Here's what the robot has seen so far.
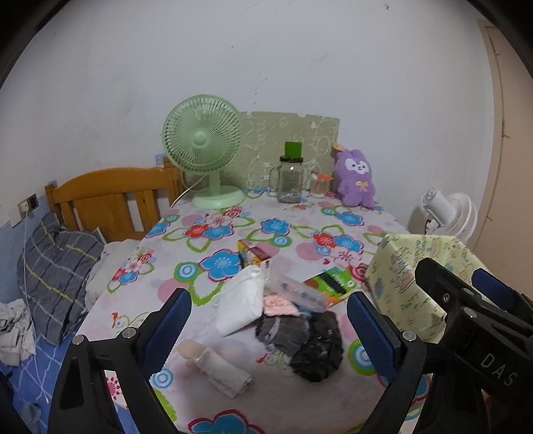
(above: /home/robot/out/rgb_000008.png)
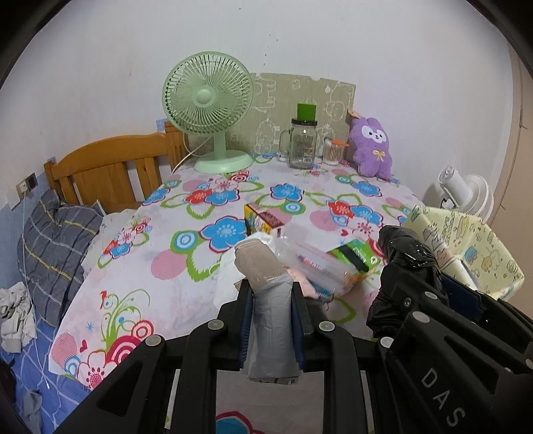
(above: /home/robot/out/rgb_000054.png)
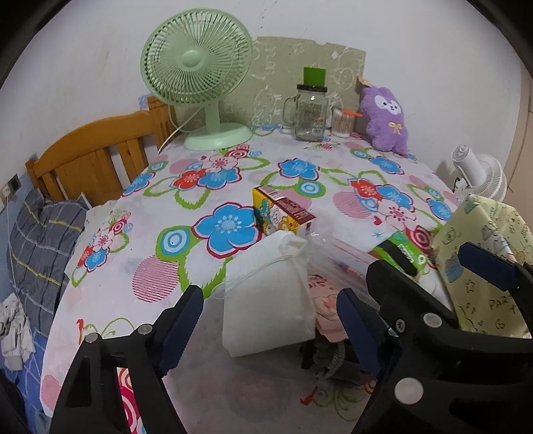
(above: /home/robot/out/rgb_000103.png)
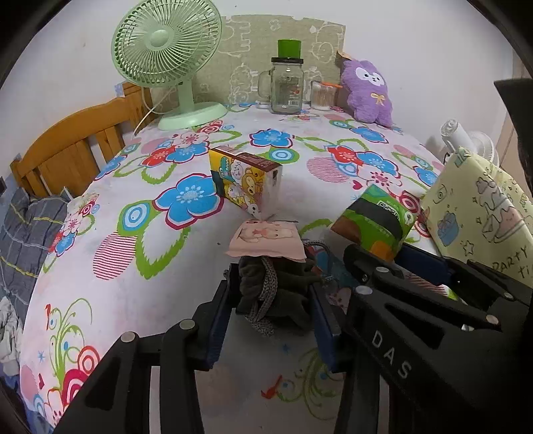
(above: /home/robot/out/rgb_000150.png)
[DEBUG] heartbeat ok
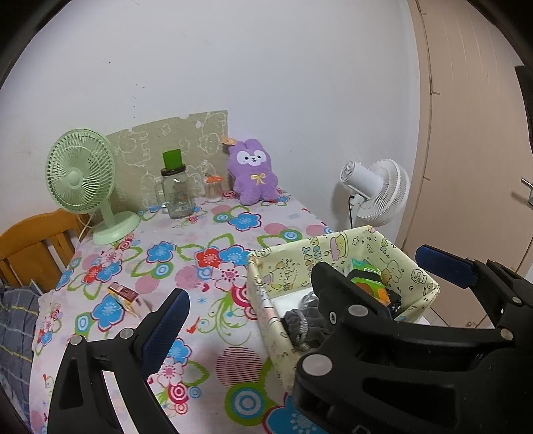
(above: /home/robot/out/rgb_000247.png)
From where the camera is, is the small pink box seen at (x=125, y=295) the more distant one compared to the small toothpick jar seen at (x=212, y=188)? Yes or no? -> No
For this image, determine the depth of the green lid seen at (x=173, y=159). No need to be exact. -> Approx. 467 mm
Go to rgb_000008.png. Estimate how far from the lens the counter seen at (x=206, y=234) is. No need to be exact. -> Approx. 458 mm
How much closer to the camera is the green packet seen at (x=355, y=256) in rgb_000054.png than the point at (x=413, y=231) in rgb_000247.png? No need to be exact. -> 796 mm
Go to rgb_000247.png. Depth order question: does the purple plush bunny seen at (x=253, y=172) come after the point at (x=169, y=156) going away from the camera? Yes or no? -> Yes
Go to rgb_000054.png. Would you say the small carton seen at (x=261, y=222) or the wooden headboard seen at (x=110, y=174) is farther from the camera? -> The wooden headboard
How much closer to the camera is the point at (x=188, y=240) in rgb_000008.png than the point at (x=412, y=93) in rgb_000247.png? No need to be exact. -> 301 mm
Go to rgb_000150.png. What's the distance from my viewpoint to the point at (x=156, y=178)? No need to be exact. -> Approx. 237 mm
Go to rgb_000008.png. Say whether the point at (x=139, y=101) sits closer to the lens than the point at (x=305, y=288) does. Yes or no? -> No
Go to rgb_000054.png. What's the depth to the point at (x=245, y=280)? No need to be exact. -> Approx. 115 mm
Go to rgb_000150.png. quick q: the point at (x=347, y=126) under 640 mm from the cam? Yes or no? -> Yes
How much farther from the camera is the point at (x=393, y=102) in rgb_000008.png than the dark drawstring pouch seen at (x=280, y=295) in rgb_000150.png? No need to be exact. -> 463 mm
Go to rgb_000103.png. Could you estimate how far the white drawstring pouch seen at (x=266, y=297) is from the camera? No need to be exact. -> Approx. 127 mm
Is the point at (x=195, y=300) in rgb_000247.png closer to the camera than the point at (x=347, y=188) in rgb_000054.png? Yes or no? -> Yes
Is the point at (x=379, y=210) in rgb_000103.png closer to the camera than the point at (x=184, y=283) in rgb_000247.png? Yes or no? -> Yes
